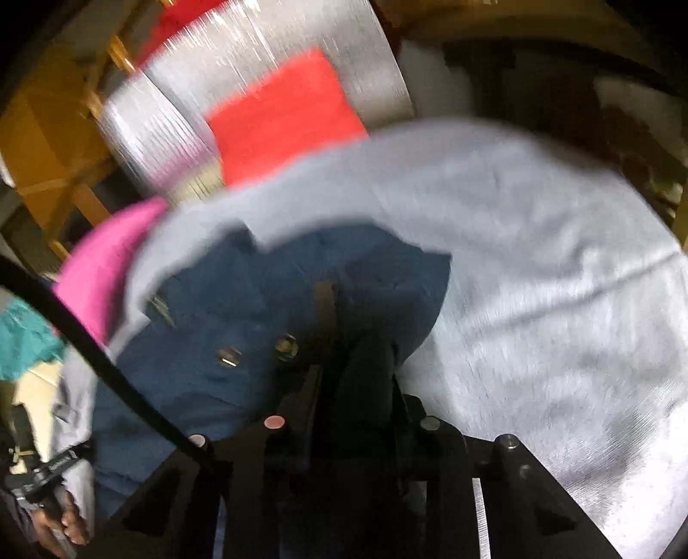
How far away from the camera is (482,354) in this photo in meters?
0.146

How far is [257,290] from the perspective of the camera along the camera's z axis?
208 mm

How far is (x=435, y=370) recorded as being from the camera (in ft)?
0.488

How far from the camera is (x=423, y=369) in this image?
15.1 cm

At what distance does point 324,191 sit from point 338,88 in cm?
44.5

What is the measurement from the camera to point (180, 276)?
262 millimetres

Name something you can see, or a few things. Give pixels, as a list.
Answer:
- black cable [86, 344]

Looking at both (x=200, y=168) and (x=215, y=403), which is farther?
(x=200, y=168)

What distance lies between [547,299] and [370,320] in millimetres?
123

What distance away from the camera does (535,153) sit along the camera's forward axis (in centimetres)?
24.8

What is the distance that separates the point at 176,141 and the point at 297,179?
625 mm

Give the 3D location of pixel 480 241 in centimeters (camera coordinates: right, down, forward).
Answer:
(10.7, -5.1, 19.3)

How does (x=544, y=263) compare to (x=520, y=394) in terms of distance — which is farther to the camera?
(x=544, y=263)

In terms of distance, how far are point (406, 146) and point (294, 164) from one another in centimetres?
27.1

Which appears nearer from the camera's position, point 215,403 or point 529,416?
point 529,416

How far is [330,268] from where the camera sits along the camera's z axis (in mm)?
190

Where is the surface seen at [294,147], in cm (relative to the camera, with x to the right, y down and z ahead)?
(-13.1, -37.7, 55.2)

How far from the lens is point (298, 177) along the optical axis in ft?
1.500
